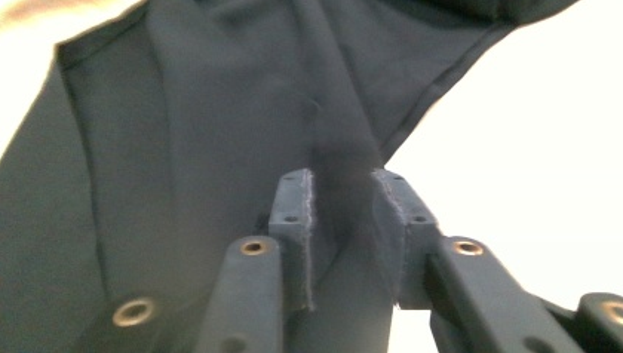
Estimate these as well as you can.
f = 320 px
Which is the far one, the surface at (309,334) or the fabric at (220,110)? My answer is the fabric at (220,110).
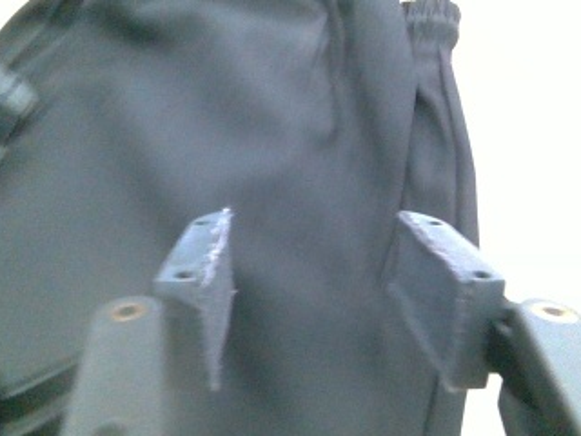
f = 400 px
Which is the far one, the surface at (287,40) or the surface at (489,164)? My answer is the surface at (287,40).
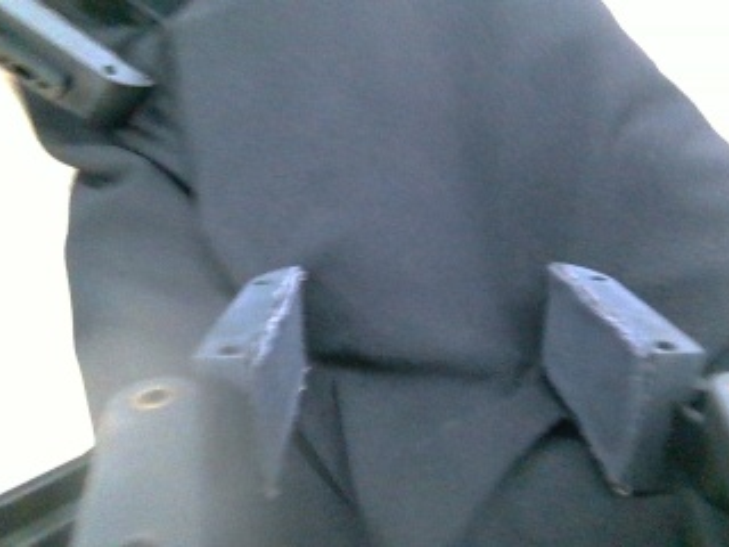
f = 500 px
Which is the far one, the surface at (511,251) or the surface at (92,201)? My answer is the surface at (92,201).
